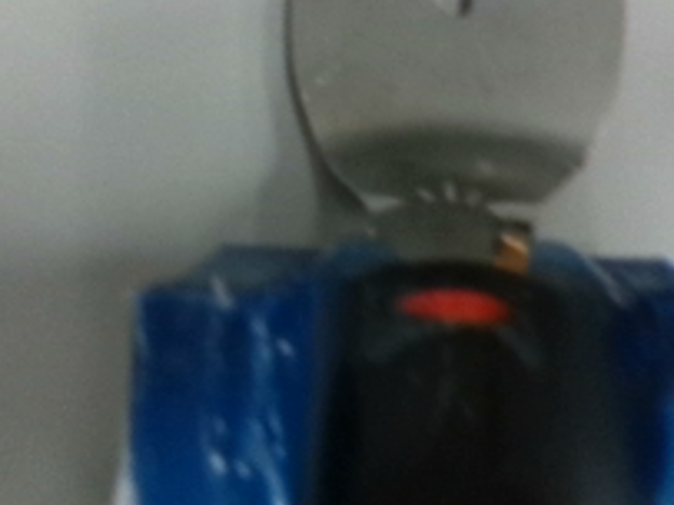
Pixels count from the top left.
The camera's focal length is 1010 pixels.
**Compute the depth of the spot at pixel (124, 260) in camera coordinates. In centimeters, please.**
12.7 cm

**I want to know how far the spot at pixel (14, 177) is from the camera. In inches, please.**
5.1 in

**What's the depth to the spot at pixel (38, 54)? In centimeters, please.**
13.5 cm

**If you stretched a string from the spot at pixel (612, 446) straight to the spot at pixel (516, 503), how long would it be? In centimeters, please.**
1.0 cm

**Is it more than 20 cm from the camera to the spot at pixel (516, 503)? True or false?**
false

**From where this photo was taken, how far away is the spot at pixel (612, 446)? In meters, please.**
0.082 m

